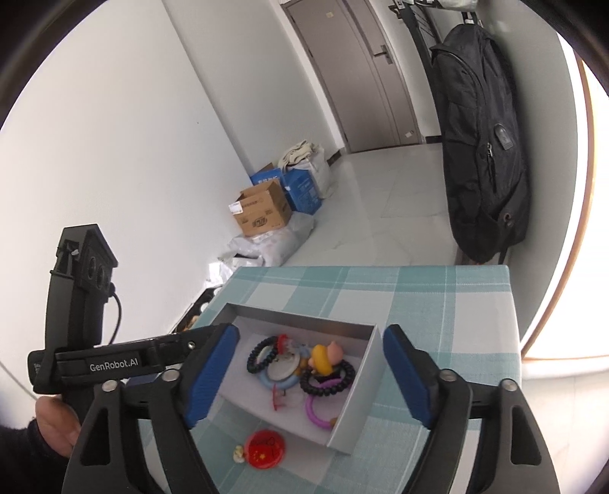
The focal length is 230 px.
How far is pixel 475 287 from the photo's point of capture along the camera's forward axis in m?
0.213

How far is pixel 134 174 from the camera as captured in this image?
30.59 inches

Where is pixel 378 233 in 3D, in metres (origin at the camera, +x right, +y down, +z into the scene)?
(0.323, -0.147, 1.089)

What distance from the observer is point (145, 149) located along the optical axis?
79.7cm

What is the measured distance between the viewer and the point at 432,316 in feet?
0.707

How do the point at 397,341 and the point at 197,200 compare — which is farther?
the point at 197,200

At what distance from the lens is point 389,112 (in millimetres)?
1844

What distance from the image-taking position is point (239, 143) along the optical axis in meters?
1.290

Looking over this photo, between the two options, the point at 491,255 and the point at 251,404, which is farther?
the point at 491,255

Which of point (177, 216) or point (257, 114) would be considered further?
point (257, 114)

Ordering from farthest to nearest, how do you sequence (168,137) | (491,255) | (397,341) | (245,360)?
(168,137) → (491,255) → (245,360) → (397,341)

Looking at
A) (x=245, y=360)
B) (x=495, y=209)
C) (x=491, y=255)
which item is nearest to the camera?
(x=245, y=360)

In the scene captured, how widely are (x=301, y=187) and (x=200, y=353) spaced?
1373 mm

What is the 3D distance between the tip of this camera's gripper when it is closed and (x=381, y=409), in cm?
11.1

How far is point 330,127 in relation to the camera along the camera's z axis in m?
2.202

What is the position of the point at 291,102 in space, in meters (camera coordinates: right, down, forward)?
(-0.162, -1.397, 1.669)

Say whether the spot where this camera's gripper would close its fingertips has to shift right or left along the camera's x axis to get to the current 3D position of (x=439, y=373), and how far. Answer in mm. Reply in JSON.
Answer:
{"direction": "right", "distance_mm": 46}

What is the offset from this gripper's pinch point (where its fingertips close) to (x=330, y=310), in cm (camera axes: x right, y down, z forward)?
(2.3, 2.0, 15.1)

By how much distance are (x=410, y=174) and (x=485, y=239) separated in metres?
1.331

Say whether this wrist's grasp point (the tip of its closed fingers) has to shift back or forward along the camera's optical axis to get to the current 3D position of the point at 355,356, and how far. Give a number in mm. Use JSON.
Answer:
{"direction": "forward", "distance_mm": 80}

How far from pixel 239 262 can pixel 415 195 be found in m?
1.052

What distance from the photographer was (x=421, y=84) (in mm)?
1495

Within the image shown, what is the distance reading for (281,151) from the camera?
1615 millimetres

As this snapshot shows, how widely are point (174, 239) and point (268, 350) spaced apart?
3.251ft

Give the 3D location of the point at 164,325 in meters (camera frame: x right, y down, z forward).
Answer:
(-0.707, 0.299, 0.952)

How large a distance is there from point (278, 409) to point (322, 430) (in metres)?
0.050

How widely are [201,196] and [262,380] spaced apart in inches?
44.06
